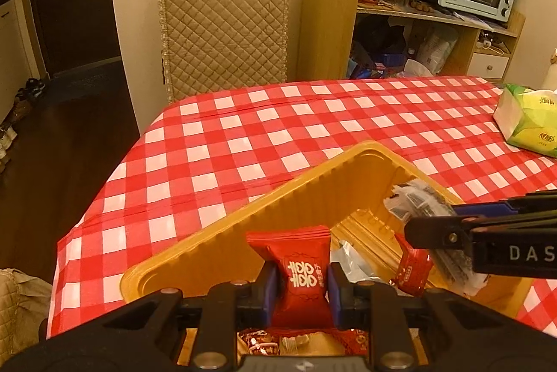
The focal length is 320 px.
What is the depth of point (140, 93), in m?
1.163
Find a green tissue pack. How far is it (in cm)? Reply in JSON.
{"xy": [531, 120], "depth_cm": 43.1}
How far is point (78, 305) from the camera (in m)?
0.231
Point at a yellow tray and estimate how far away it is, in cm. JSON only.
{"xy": [342, 195], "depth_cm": 31.8}
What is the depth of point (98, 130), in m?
1.590
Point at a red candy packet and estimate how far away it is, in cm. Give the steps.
Position in the image: (299, 251)
Edge pixels: (287, 231), (296, 329)
Size in pixels = √((296 - 287)² + (329 - 231)²) = 98 px
Actual size ≈ 4.9 cm
Depth = focal length · actual size / size in pixels = 320 · 4.9 / 98 = 16.0 cm
